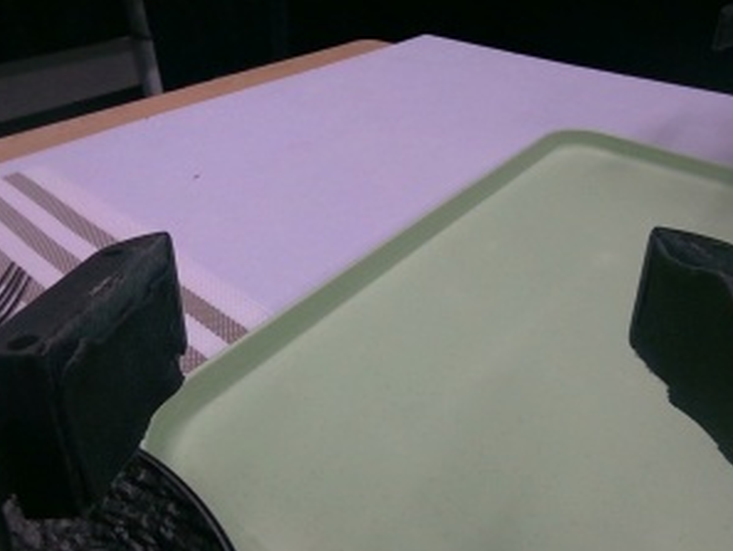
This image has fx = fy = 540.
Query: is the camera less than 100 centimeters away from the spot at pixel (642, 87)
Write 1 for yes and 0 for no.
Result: 1
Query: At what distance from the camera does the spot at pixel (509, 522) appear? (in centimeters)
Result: 17 centimeters
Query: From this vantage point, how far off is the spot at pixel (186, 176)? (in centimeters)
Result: 35 centimeters
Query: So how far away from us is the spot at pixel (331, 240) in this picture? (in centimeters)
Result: 30 centimeters
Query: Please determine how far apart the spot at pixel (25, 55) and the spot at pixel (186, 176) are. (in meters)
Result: 1.40 meters
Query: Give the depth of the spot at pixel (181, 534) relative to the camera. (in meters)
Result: 0.14 meters
